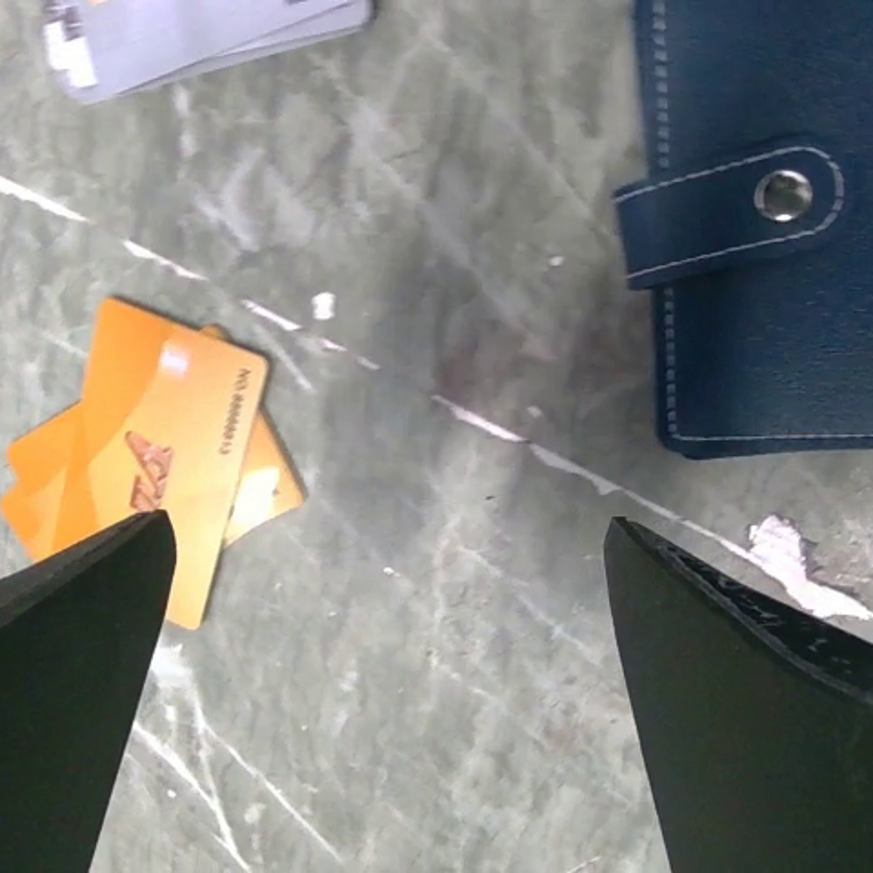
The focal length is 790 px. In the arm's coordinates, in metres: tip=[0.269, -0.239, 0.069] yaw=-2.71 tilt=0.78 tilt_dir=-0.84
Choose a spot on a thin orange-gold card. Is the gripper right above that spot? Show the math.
Thin orange-gold card: at (171, 381)
Spot straight below the gripper: (457, 478)
Offset right in the image ≈ -0.081 m
Offset up in the image ≈ 0.023 m
Image right, in the arm's axes = (cos(yaw), sin(yaw)) = (cos(-2.71), sin(-2.71)) = (-0.908, -0.418)
Image up, in the arm's axes = (-sin(yaw), cos(yaw)) = (0.418, -0.908)
Move = offset right × image right + offset up × image up = -0.081 × (-0.908, -0.418) + 0.023 × (0.418, -0.908) = (0.083, 0.013) m
Goal = tip + move = (0.269, -0.239) + (0.083, 0.013) = (0.352, -0.226) m
Length of the move = √(0.083² + 0.013²) = 0.084 m
Lined up (within 0.02 m)? 0.084 ≥ 0.02, so no
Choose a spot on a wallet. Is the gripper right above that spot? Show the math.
Wallet: at (846, 217)
Spot straight below the gripper: (457, 478)
Offset right in the image ≈ 0.082 m
Offset up in the image ≈ 0.061 m
Image right, in the arm's axes = (cos(yaw), sin(yaw)) = (cos(-2.71), sin(-2.71)) = (-0.908, -0.418)
Image up, in the arm's axes = (-sin(yaw), cos(yaw)) = (0.418, -0.908)
Move = offset right × image right + offset up × image up = 0.082 × (-0.908, -0.418) + 0.061 × (0.418, -0.908) = (-0.049, -0.090) m
Goal = tip + move = (0.269, -0.239) + (-0.049, -0.090) = (0.220, -0.329) m
Length of the move = √((-0.049)² + (-0.090)²) = 0.102 m
Lined up (within 0.02 m)? 0.102 ≥ 0.02, so no
